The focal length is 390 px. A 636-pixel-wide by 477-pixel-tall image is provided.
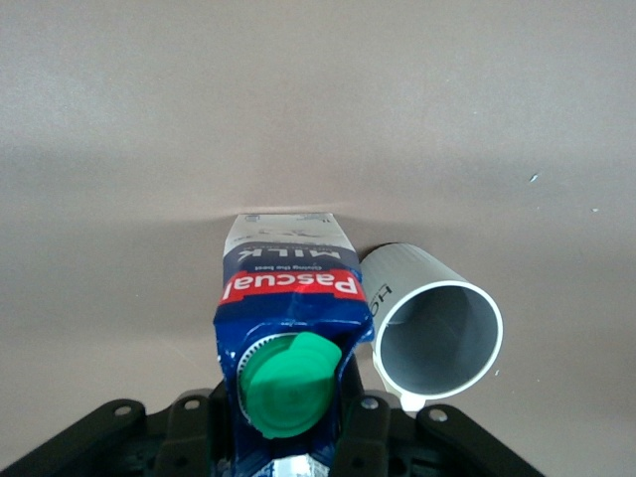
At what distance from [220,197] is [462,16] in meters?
0.219

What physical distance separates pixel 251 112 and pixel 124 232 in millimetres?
129

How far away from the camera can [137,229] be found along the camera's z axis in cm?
28.5

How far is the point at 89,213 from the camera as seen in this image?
278 millimetres

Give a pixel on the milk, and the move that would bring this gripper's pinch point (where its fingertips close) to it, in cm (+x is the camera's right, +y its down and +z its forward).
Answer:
(289, 299), offset (-0.1, -4.2, -3.0)

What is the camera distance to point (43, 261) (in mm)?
283

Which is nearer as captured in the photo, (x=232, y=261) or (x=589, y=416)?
(x=232, y=261)

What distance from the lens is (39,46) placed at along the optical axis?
24.9cm

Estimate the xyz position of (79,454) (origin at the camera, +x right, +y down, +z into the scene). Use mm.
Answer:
(-59, 51, 93)

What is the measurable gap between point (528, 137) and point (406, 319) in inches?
6.87

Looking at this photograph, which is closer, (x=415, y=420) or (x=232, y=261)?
(x=415, y=420)

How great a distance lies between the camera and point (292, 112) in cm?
27.7

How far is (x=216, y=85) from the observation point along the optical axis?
26.7 centimetres

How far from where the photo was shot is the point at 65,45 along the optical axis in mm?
250

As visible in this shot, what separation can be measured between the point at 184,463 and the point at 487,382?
1.112 feet

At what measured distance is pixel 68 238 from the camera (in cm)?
28.1

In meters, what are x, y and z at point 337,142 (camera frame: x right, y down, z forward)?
(0.012, -0.074, 0.286)

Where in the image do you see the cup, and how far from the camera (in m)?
(437, 333), 0.290 m

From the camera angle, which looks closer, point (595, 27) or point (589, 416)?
point (595, 27)
